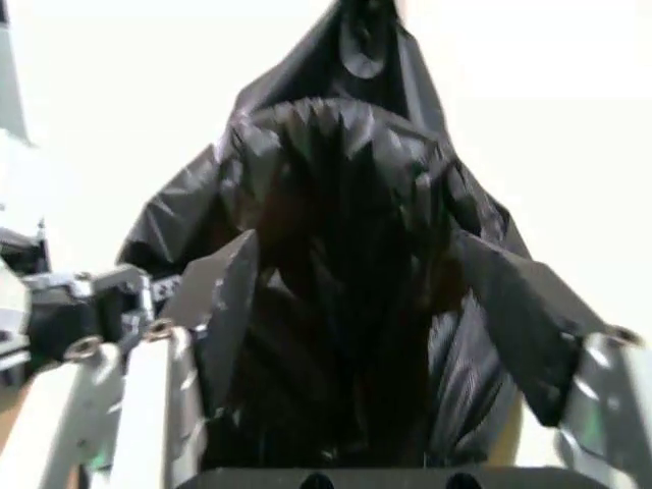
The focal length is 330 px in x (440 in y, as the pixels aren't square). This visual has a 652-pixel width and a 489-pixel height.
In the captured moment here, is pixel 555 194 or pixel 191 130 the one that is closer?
pixel 555 194

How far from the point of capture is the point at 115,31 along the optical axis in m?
0.463

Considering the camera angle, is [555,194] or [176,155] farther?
[176,155]

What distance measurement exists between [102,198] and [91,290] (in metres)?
0.465

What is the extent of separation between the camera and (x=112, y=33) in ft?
1.528

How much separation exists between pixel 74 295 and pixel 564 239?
404 millimetres

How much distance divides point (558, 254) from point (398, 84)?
20.8 cm

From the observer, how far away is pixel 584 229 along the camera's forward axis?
321 millimetres

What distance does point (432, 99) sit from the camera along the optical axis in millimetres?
302

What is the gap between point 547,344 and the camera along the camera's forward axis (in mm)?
75

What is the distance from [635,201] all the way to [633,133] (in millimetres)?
47

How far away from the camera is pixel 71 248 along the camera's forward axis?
60.9cm

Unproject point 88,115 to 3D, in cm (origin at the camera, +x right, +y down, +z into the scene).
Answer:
(-37.3, -15.8, 51.9)

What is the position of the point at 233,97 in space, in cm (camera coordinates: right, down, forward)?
(-11.4, -14.5, 42.3)

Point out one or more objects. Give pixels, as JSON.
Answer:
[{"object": "bag", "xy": [346, 307]}]

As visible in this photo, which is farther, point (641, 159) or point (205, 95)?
point (205, 95)

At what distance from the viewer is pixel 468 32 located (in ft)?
1.043

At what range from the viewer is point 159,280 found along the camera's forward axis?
223mm
